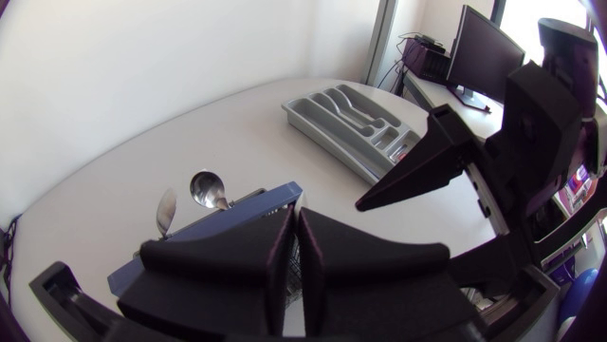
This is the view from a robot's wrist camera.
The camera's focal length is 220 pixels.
What depth would a depth sensor at the camera report for the spot at pixel (432, 133)? Roughly is fine. Spell it out.
Answer:
twelve centimetres
distance from camera to the blue handle at pixel (248, 211)? Roughly is fine. Spell it out.
Answer:
seventeen centimetres
Okay, the spot at pixel (248, 154) versus the spot at pixel (421, 68): which one's closer to the camera?
Answer:
the spot at pixel (248, 154)
From this vantage point, how far off is the organizer at pixel (326, 142)? Roughly is fine. Spell it out.
Answer:
fifty-one centimetres
